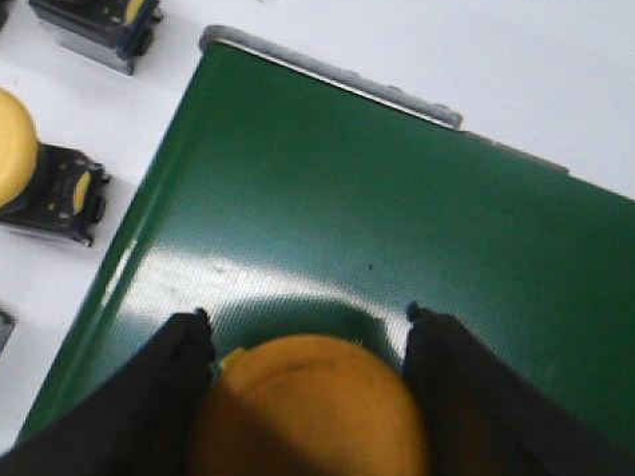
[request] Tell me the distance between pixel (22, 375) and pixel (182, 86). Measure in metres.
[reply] 0.123 metres
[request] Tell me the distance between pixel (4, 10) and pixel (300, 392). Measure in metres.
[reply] 0.225 metres
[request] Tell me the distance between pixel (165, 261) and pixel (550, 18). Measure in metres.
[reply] 0.188 metres
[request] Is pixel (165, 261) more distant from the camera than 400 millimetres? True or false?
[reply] false
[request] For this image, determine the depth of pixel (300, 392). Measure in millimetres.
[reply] 108 millimetres
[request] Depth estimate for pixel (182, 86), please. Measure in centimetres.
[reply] 25.8 centimetres
